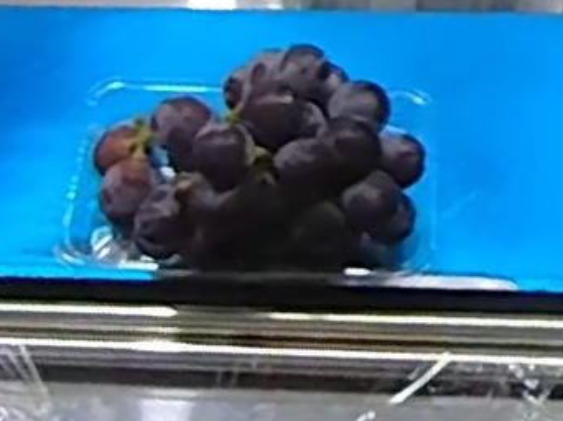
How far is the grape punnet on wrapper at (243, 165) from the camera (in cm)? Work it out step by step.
Opposite edges: (92, 157), (426, 157)
Real span ≈ 16.2 cm
Span in pixels = 426 - 92 = 334 px
Focal length ≈ 1100 px
Depth = focal length × real span / span in pixels = 1100 × 16.2 / 334 = 53.4 cm
